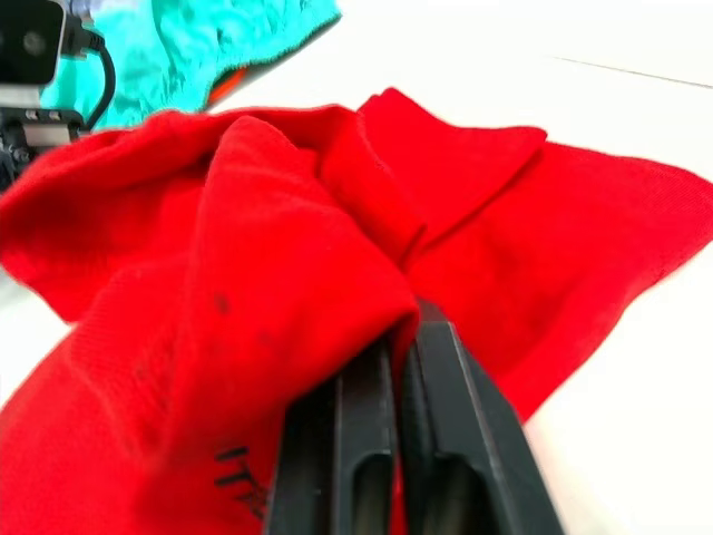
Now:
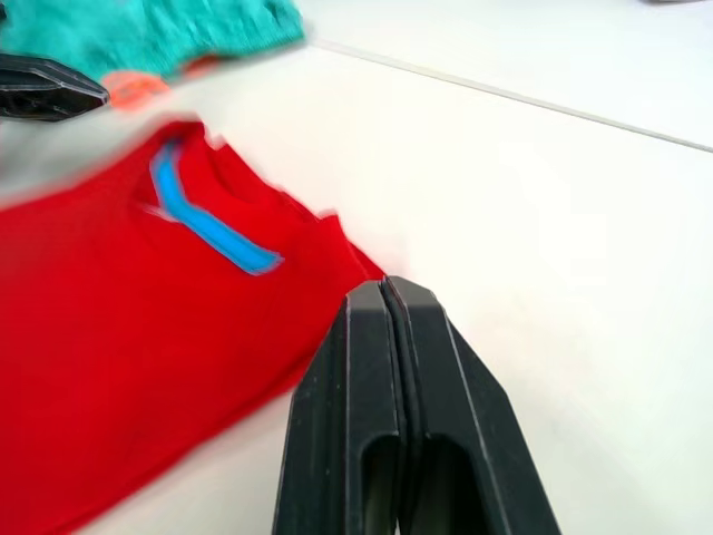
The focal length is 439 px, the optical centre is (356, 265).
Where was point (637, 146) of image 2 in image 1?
out of view
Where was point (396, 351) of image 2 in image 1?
on the gripper
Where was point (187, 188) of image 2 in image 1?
hidden
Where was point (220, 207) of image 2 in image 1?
hidden
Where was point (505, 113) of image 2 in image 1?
[643, 83]
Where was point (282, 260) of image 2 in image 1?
hidden
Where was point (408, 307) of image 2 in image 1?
on the gripper
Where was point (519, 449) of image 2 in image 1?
on the gripper
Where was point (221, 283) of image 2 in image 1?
hidden
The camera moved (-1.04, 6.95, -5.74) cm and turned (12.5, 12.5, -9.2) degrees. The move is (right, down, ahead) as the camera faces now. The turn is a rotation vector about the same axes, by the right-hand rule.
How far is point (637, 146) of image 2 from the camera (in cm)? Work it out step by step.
Same point in image 1: out of view, so can't triangulate
Estimated depth ≈ 19.1 cm
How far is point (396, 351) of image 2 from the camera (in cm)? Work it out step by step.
Same point in image 1: it moves with the camera, so can't triangulate
Estimated depth ≈ 6.7 cm
